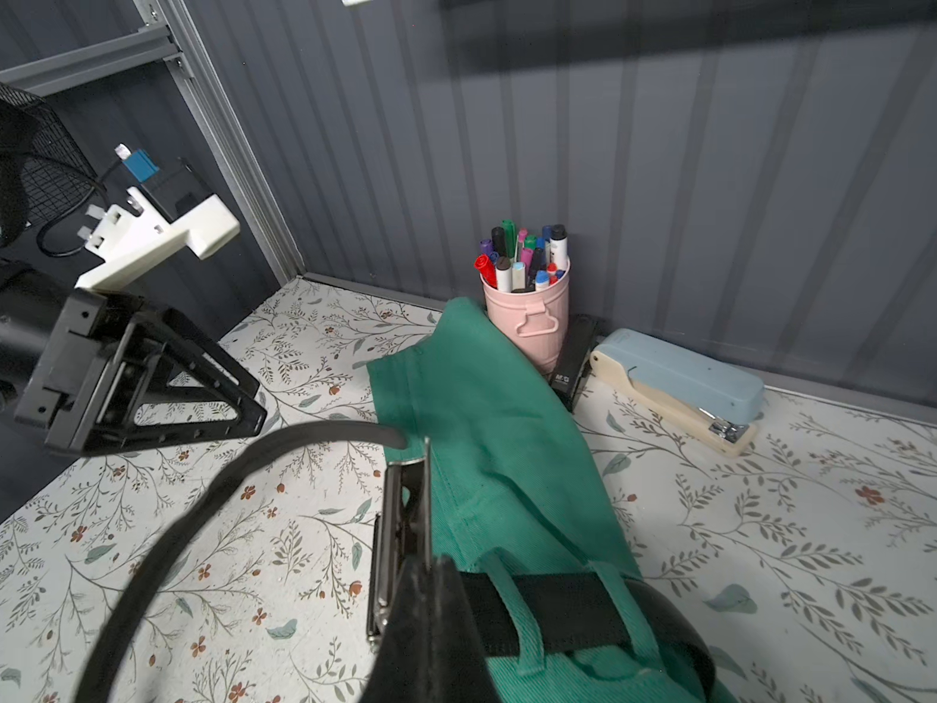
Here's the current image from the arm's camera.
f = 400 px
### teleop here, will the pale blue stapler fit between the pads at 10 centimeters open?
yes

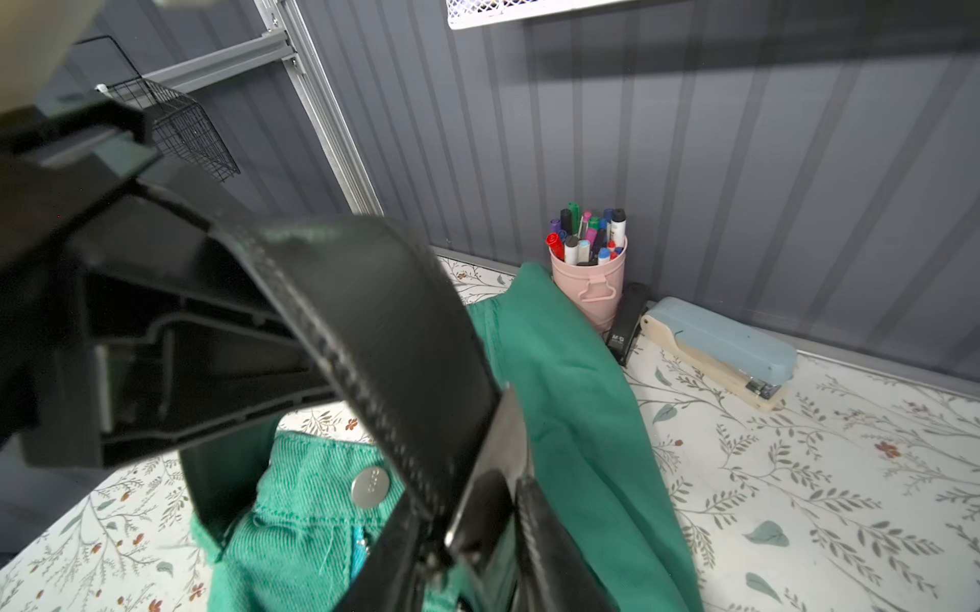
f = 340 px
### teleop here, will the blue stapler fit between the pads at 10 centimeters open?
yes

